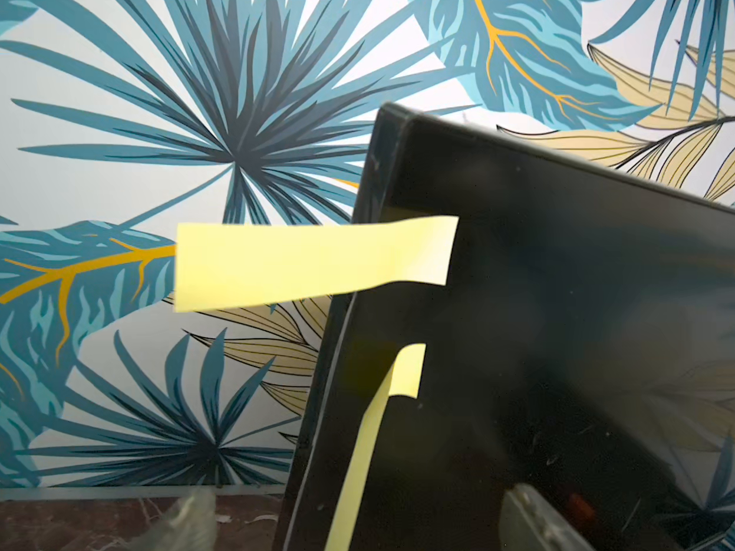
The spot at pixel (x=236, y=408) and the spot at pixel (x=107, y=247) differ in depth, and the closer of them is the spot at pixel (x=107, y=247).
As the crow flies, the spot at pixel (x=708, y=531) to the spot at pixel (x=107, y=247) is 29.9 inches.
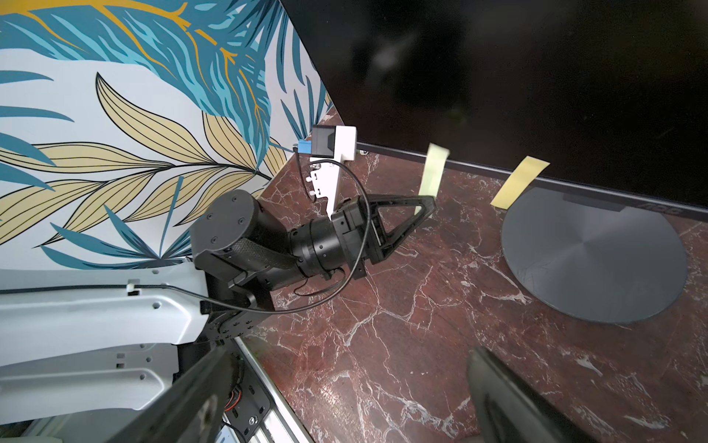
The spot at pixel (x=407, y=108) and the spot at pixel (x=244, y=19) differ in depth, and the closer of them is the spot at pixel (x=407, y=108).
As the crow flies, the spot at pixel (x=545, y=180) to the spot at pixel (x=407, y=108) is 5.8 inches.
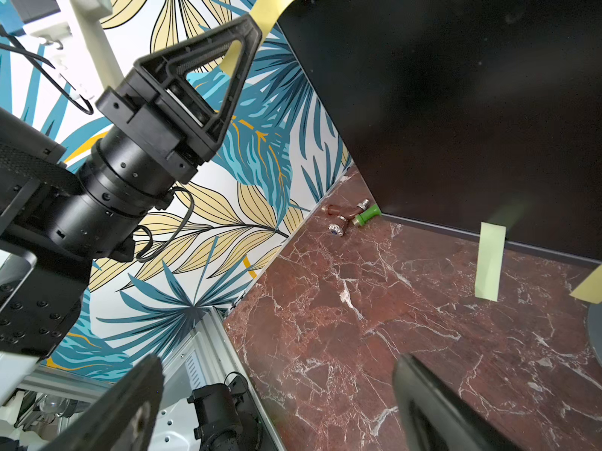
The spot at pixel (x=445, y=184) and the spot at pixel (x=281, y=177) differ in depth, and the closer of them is the spot at pixel (x=445, y=184).
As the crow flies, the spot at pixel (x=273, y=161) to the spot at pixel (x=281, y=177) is 2.0 inches.
